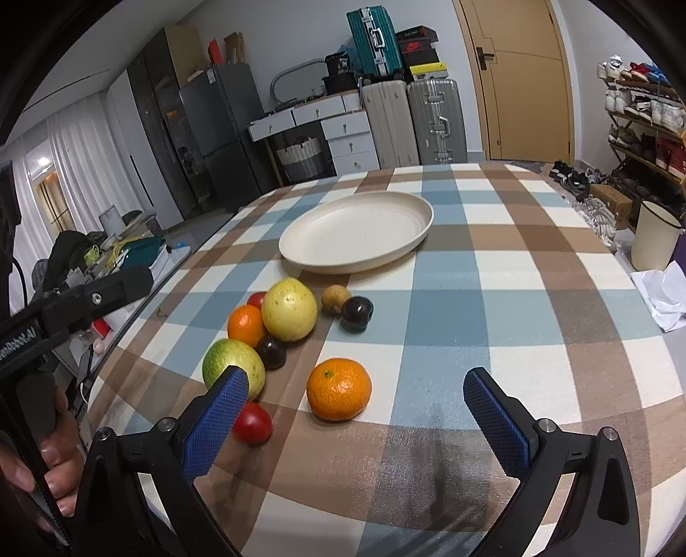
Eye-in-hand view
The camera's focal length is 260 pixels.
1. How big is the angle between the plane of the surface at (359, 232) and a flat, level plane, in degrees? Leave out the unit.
3
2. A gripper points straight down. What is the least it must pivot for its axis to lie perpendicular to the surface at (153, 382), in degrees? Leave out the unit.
0
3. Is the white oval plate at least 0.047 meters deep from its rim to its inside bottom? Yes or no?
no
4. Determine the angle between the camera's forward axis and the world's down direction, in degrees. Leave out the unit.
55
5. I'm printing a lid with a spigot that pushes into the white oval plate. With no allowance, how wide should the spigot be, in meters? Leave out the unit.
0.190
